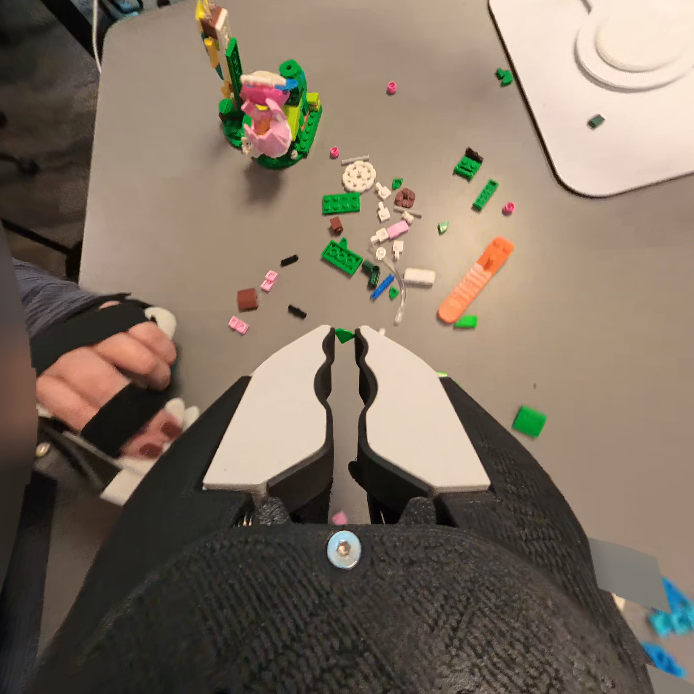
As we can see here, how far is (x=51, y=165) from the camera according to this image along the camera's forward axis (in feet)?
4.33

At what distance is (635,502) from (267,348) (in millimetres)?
271

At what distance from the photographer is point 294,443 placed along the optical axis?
0.07 metres

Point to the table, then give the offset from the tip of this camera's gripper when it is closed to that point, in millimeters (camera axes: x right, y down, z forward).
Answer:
(188, 210), offset (-151, -120, 133)

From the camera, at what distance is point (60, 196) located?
1.28 meters

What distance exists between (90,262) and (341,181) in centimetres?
25.6

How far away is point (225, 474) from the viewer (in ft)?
0.21

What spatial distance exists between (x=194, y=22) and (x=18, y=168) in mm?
1781

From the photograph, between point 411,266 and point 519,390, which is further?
point 411,266

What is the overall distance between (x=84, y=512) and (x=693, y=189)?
1.735ft

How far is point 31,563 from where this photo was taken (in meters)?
0.27

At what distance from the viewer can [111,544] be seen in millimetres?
53

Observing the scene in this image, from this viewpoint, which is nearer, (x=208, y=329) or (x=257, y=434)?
(x=257, y=434)

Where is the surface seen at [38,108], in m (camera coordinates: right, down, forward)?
(-1.482, -1.142, 1.397)

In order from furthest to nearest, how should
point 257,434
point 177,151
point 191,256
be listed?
point 177,151, point 191,256, point 257,434

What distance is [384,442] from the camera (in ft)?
0.24

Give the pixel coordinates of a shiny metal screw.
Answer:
(343, 550)

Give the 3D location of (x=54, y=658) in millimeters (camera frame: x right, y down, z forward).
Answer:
(-41, 44, 41)

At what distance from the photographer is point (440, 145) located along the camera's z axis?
243mm
